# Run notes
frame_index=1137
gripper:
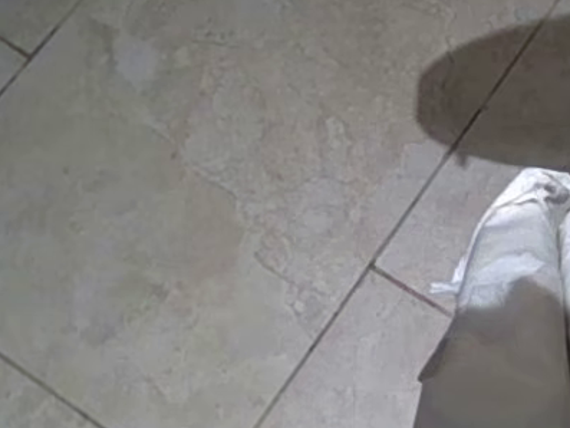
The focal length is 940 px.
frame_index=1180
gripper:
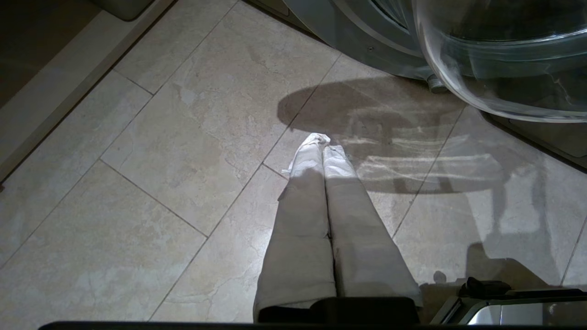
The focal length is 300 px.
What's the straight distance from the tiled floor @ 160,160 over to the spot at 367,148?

approx. 0.490 m

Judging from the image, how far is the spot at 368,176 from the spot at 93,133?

approx. 0.677 m

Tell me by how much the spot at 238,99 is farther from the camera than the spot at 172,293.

approx. 0.133 m

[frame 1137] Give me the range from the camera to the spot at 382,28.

approx. 0.775 m

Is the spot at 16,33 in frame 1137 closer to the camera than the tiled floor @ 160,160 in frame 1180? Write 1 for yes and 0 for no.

0

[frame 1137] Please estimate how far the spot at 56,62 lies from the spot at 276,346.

approx. 0.307 m

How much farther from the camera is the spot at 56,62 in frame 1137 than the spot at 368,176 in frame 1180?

0.131 m

